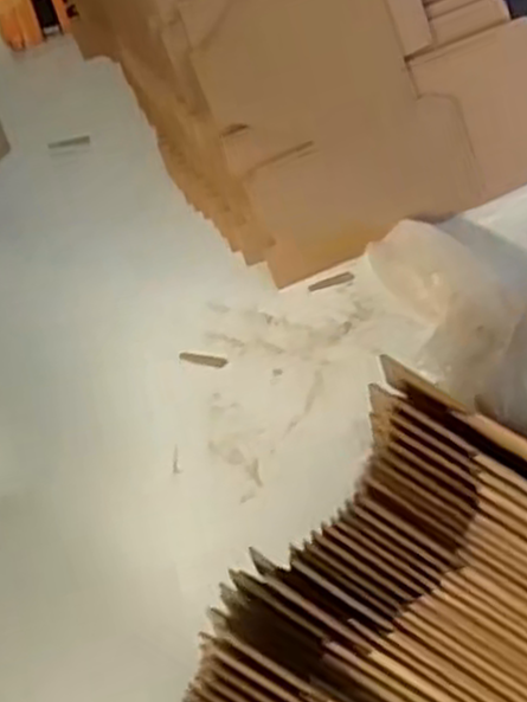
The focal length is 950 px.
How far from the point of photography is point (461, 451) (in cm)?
40.5

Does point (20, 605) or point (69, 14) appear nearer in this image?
point (20, 605)

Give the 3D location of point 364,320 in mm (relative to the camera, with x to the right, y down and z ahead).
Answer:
(71, -22, 667)

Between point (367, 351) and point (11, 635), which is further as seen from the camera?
point (367, 351)

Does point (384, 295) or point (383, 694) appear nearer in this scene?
point (383, 694)

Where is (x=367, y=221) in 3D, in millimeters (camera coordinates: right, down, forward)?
(75, -93, 677)

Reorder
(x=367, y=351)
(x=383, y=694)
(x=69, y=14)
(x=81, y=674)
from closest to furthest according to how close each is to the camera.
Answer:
(x=383, y=694), (x=81, y=674), (x=367, y=351), (x=69, y=14)

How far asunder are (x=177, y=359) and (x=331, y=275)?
0.127 meters

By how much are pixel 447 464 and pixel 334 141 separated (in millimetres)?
322

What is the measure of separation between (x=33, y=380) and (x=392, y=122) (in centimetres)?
31.0

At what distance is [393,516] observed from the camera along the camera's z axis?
0.389m

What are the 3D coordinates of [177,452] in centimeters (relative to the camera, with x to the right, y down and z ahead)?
(-5.7, 6.7, 63.2)

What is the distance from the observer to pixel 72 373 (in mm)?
660

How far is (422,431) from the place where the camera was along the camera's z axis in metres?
0.411

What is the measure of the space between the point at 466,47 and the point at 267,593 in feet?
1.496

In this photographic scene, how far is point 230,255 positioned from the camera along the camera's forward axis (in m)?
0.688

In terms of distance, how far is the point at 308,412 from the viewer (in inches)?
25.14

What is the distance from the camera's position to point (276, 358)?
2.139 ft

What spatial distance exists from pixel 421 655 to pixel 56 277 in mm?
421

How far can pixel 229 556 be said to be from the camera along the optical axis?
1.967 feet

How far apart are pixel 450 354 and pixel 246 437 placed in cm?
14.5

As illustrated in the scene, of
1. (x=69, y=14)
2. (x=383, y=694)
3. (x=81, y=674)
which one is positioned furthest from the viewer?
(x=69, y=14)

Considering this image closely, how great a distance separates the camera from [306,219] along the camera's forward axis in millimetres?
665
